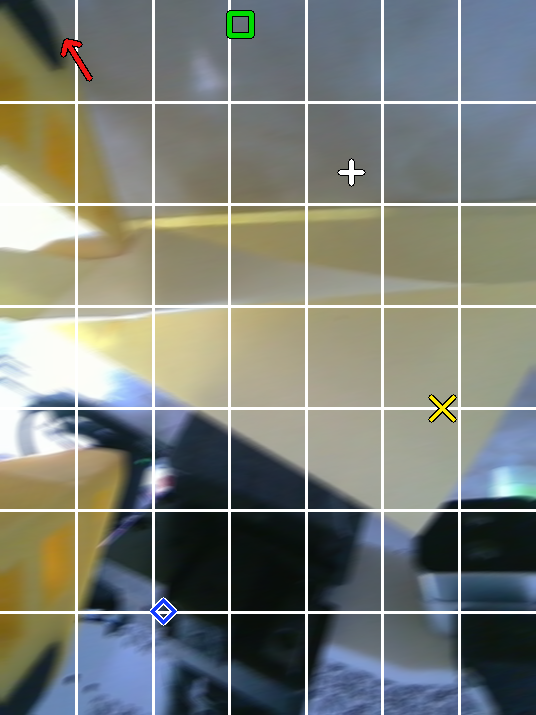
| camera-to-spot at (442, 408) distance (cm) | 8.9 |
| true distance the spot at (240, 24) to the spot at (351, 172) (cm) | 3.6 |
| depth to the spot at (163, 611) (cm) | 12.1 |
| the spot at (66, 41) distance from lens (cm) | 8.0 |
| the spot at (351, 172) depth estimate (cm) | 9.5 |
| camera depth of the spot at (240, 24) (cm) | 7.2 |
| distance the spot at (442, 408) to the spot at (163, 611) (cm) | 9.4 |
